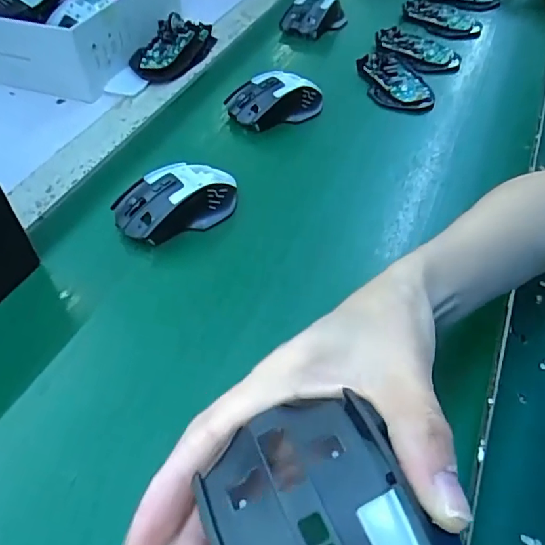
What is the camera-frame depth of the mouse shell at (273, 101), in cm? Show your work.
Edges: (226, 109), (320, 90)
True size across the view ≈ 10.9 cm
Size in the image = √((320 − 226)² + (109 − 90)²) = 96 px
Focal length ≈ 510 px
Distance = focal length × true size / size in the image = 510 × 10.9 / 96 = 57.9 cm
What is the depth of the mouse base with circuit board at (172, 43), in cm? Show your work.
Edges: (195, 22), (148, 83)
True size across the view ≈ 10.2 cm
Size in the image = √((195 − 148)² + (83 − 22)²) = 77 px
Distance = focal length × true size / size in the image = 510 × 10.2 / 77 = 67.6 cm
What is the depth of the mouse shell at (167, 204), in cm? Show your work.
Edges: (114, 220), (237, 183)
True size across the view ≈ 11.5 cm
Size in the image = √((237 − 114)² + (220 − 183)²) = 128 px
Distance = focal length × true size / size in the image = 510 × 11.5 / 128 = 45.8 cm
